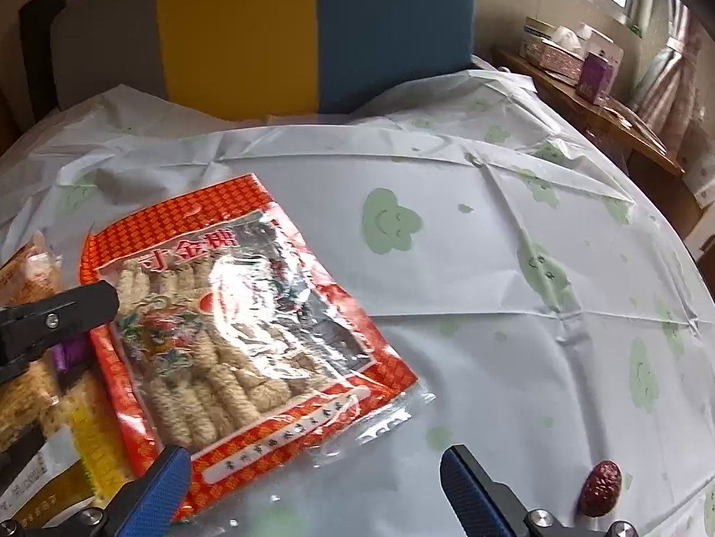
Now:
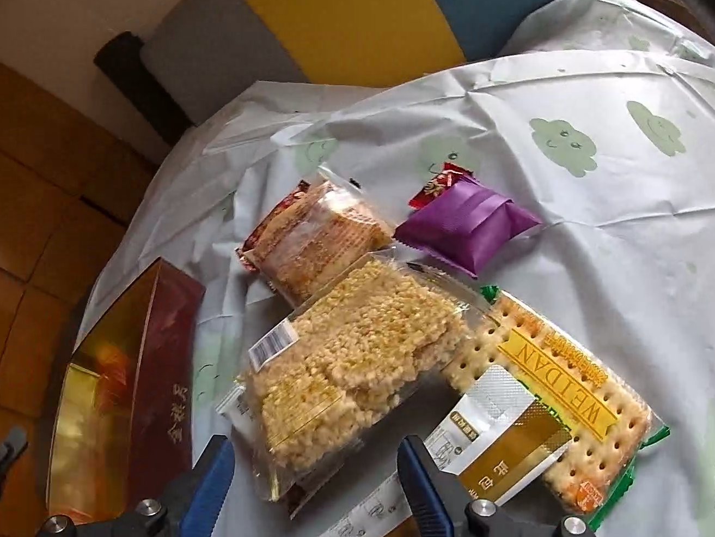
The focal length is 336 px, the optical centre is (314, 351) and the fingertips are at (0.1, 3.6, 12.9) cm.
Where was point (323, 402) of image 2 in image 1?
out of view
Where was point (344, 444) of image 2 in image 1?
out of view
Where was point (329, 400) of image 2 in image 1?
out of view
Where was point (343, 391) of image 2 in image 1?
out of view
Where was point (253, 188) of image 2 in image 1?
[24, 219]
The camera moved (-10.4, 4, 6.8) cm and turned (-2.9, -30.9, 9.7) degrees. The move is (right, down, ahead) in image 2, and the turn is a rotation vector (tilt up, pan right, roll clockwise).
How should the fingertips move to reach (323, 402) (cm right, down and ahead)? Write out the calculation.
In image 1: out of view, so can't triangulate
Estimated depth ≈ 12.7 cm
Right of the camera = (x - centre x) * depth / focal length = (323 - 314) * 12.7 / 336 = 0.3 cm
Down from the camera = (y - centre y) * depth / focal length = (402 - 351) * 12.7 / 336 = 1.9 cm
From the fingertips = (right, down, depth) - fingertips = (0.3, 1.9, 12.7) - (0.1, 3.6, 12.9) = (0.2, -1.7, -0.2) cm
Is that point where the fingertips would close? maybe
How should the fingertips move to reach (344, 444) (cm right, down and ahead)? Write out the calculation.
In image 1: out of view, so can't triangulate
Estimated depth ≈ 12.9 cm
Right of the camera = (x - centre x) * depth / focal length = (344 - 314) * 12.9 / 336 = 1.2 cm
Down from the camera = (y - centre y) * depth / focal length = (444 - 351) * 12.9 / 336 = 3.6 cm
From the fingertips = (right, down, depth) - fingertips = (1.2, 3.6, 12.9) - (0.1, 3.6, 12.9) = (1.1, 0.0, 0.0) cm
Is that point where the fingertips would close? yes
